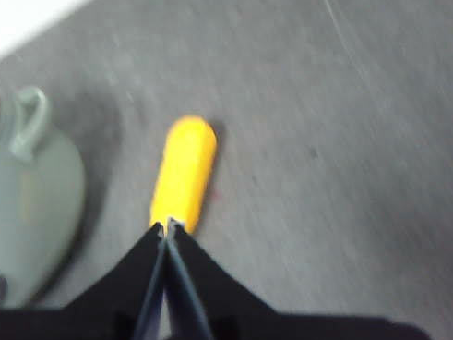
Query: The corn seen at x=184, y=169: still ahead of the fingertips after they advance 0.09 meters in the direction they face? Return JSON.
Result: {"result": true}
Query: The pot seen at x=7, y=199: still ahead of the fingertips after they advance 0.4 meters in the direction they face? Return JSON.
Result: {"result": false}
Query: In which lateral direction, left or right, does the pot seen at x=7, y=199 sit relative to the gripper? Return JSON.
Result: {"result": "left"}
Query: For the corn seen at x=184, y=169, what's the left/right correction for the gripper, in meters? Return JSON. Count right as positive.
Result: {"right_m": 0.011}
